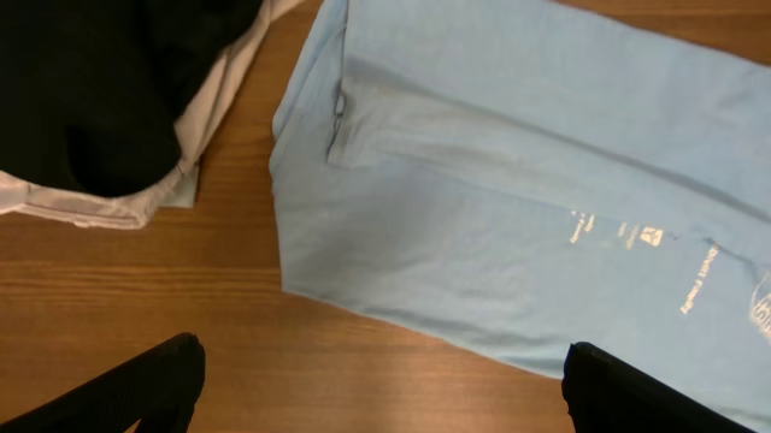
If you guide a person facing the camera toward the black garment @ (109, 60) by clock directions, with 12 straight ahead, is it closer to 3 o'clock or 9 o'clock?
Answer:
3 o'clock.
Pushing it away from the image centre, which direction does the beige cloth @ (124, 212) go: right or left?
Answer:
Left.
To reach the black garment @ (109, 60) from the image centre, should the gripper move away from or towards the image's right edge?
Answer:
Away from.
